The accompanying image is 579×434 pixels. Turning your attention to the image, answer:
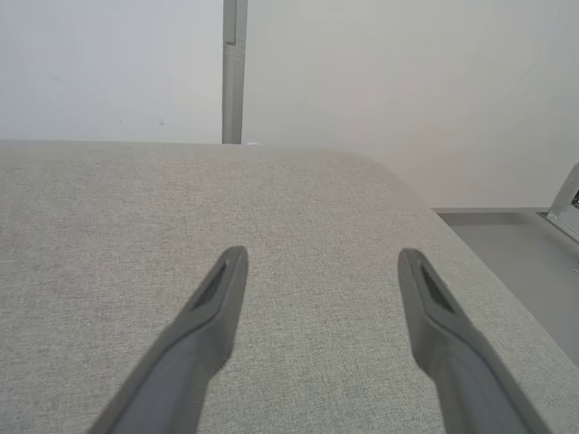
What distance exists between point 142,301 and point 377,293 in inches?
6.52

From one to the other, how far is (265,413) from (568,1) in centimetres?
93.4

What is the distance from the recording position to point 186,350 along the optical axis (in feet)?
0.261

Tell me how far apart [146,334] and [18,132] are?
559mm

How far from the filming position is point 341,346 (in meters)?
0.249

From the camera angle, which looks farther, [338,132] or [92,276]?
[338,132]

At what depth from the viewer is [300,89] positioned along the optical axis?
2.417ft

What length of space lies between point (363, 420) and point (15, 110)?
66.9 centimetres

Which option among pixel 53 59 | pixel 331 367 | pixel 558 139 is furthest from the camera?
pixel 558 139

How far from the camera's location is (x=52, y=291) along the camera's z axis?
252 millimetres

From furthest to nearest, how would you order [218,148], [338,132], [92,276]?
[338,132]
[218,148]
[92,276]

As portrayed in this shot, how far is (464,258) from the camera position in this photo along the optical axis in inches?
14.20

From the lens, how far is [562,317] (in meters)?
0.844

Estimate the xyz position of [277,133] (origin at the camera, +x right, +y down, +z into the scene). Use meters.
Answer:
(-0.026, -0.171, 0.787)

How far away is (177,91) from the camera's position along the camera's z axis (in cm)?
63.8

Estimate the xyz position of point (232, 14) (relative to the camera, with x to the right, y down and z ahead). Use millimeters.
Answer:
(-92, -321, 596)

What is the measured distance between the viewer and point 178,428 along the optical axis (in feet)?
0.233

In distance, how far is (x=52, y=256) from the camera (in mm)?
275

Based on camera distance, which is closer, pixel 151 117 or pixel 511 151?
pixel 151 117

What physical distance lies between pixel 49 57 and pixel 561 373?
2.358 ft

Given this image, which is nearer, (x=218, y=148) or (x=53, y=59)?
(x=218, y=148)

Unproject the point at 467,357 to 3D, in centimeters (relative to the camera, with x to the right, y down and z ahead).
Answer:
(3.3, 2.6, 7.1)

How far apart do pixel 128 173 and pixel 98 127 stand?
330 mm
